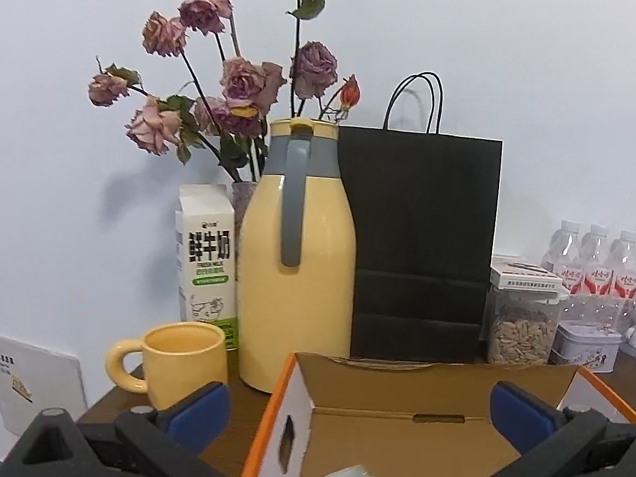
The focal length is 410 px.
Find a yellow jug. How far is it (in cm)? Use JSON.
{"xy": [297, 247], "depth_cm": 40.1}
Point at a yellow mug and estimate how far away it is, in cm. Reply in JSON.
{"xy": [182, 356], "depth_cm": 37.4}
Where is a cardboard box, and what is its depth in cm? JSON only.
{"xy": [416, 423], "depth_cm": 42.5}
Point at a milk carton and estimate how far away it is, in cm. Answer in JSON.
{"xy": [206, 218], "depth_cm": 50.9}
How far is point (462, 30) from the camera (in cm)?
58.4
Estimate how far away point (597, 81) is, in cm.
58.6
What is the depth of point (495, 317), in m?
0.576
